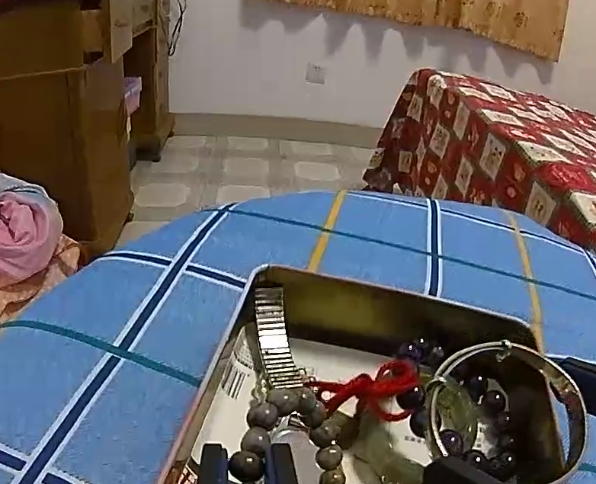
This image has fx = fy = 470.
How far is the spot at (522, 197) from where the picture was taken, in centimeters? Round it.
It's roughly 73cm from the lens.
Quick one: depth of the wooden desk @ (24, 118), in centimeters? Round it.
Looks like 95cm.
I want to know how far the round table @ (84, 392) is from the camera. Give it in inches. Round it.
Somewhere near 8in.
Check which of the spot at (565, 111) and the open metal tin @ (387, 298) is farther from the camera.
The spot at (565, 111).
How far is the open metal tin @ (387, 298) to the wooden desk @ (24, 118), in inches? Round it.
Looks like 41in.
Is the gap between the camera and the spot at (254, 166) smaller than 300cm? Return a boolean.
True
